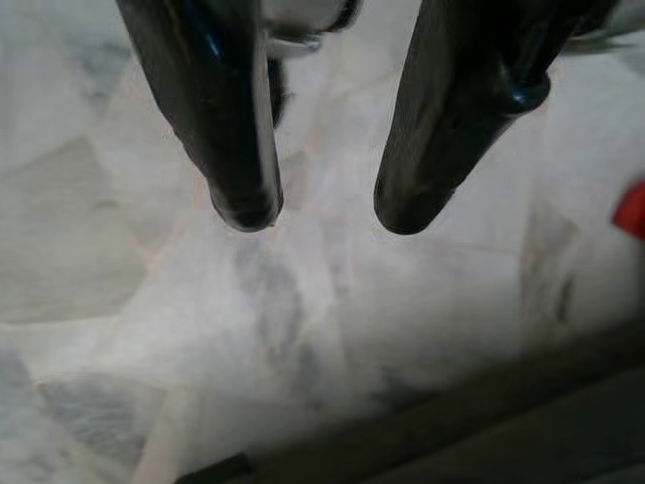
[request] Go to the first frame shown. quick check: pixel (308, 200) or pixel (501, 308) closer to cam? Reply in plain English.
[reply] Should be pixel (308, 200).
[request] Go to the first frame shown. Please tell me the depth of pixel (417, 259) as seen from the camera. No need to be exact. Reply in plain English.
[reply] Roughly 0.72 metres.
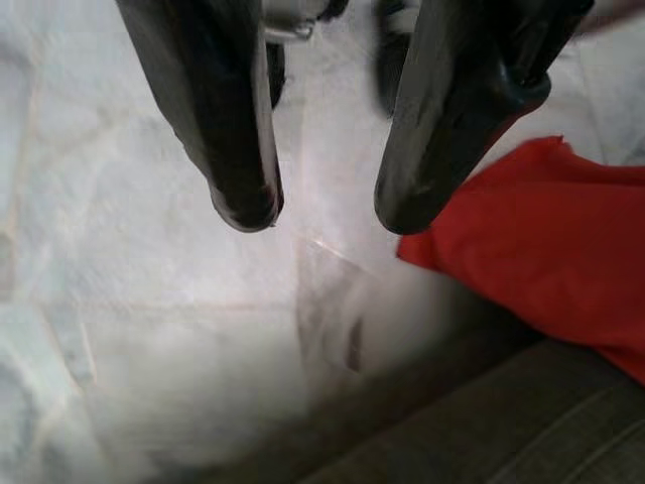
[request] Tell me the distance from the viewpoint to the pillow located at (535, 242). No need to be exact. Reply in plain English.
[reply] The pillow located at (535, 242) sits about 0.49 metres away.
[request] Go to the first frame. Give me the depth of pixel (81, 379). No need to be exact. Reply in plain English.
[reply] About 0.61 metres from the camera.
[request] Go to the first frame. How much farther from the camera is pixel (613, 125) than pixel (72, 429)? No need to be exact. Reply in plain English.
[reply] It's 0.18 metres farther away.
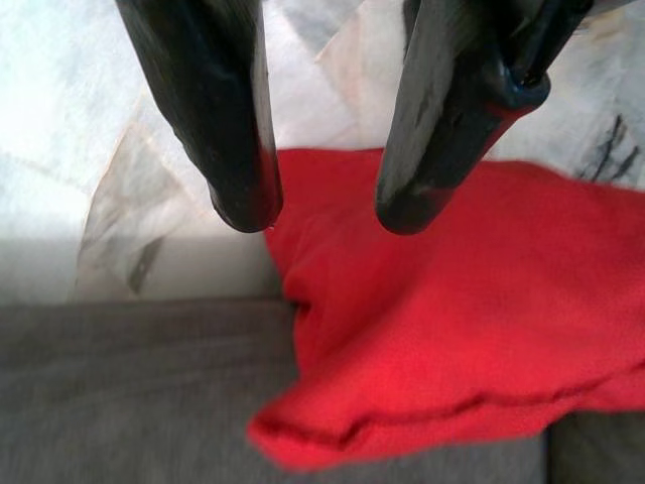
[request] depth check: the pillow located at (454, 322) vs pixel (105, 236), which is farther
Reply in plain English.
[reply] Looks like pixel (105, 236).
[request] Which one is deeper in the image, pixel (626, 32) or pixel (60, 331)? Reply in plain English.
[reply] Pixel (626, 32) lies farther out.
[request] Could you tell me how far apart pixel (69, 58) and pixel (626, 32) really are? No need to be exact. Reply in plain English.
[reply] About 1.03 metres, straight-line.
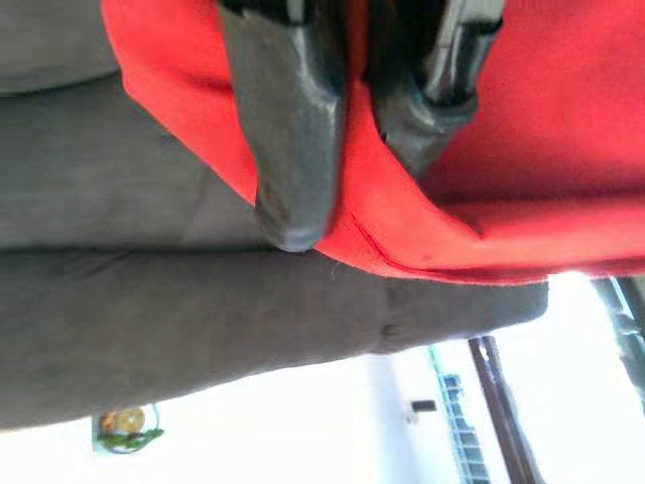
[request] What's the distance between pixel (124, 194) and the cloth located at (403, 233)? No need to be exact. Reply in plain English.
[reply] It comes to 0.57 metres.
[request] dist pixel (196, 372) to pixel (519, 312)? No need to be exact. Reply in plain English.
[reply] Roughly 0.82 metres.
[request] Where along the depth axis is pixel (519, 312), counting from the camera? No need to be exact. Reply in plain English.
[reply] Maybe 1.03 metres.
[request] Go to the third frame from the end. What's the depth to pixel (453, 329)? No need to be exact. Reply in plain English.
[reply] Depth: 0.80 metres.
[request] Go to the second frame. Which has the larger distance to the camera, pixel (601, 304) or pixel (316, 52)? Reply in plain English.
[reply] Probably pixel (316, 52).
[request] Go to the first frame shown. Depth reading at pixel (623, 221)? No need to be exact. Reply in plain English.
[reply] Around 0.79 metres.
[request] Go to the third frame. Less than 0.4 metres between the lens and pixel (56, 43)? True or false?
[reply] False
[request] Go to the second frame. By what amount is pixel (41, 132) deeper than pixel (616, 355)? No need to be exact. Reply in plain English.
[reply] Pixel (41, 132) is 0.16 metres farther back.
